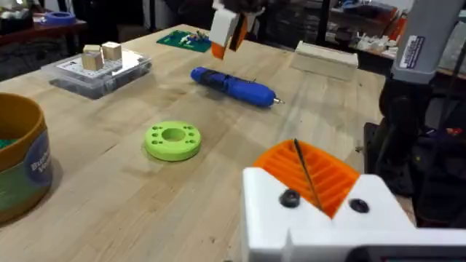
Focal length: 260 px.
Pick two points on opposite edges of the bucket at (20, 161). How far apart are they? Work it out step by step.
Actual span ≈ 13.1 cm
Opposite edges: (26, 97), (26, 212)
Span in pixels = 212 - 97 = 115 px
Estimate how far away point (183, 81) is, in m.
0.635
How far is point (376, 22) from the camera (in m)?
1.746
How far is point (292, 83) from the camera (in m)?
0.718
